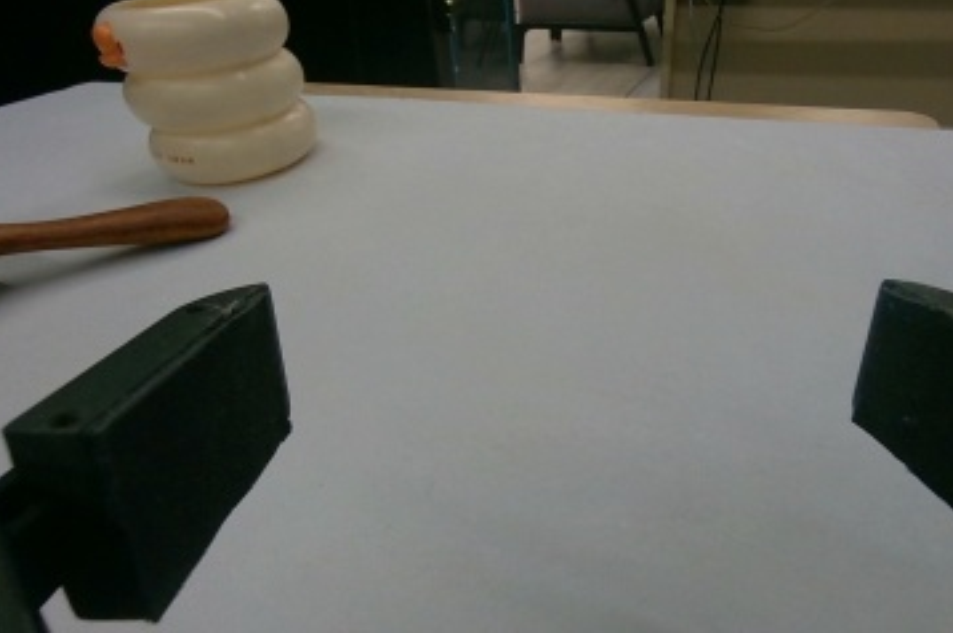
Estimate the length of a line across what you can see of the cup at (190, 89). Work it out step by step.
True size: about 9.9 cm
Endpoints: (130, 104), (300, 62)
Apparent size = sqrt((300 - 130)^2 + (104 - 62)^2) = 175 px
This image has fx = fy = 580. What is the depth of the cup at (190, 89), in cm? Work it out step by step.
Distance = focal length * true size / apparent size = 580 * 9.9 / 175 = 32.8 cm
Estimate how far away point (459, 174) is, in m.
0.349
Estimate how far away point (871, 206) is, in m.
0.280
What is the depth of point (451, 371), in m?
0.206
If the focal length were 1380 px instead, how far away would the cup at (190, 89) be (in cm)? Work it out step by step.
Distance = focal length * true size / apparent size = 1380 * 9.9 / 175 = 78.1 cm
